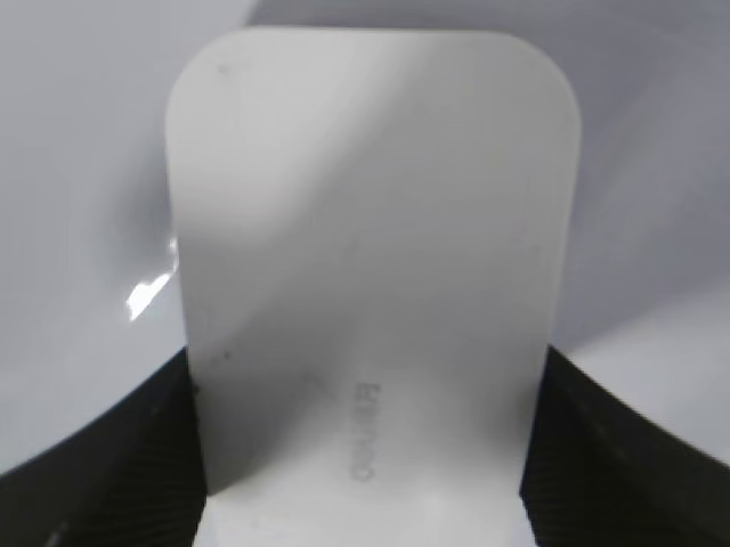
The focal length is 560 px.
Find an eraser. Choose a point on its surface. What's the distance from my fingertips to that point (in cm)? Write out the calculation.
Where the fingertips would meet: pixel (362, 370), depth ≈ 12.1 cm
Eraser: pixel (372, 261), depth ≈ 8.8 cm
Ahead = object depth − fingertip depth = 8.8 − 12.1 = -3.3 cm
Right of the fingertips ≈ 0.2 cm
Down from the fingertips ≈ -2.4 cm
Straight-line distance = √(ahead² + right² + down²) = √((-3.3)² + 0.2² + (-2.4)²) = 4.1 cm
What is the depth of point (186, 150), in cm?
8.3
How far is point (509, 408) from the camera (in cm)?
9.8
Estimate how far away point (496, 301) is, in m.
0.090
